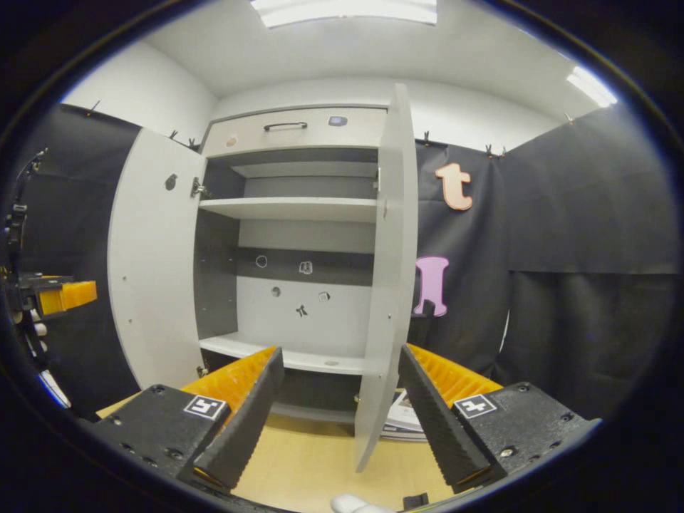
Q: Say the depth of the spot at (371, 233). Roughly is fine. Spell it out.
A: seven hundred sixty-six millimetres
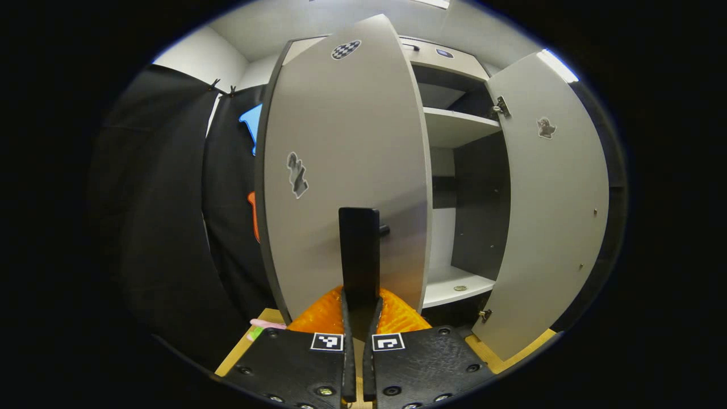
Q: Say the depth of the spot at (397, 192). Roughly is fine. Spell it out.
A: one hundred seventy millimetres
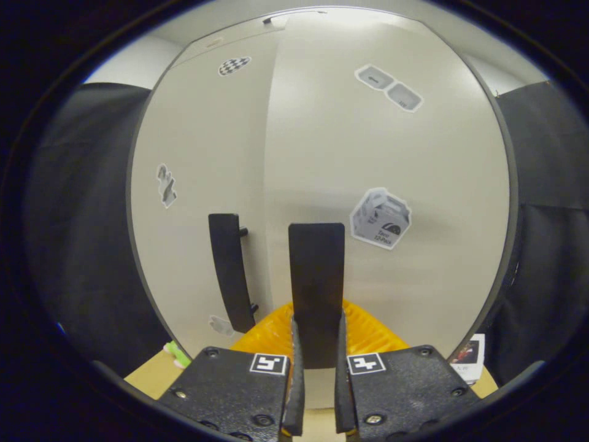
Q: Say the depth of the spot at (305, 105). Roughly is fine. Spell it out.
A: one hundred forty-one millimetres
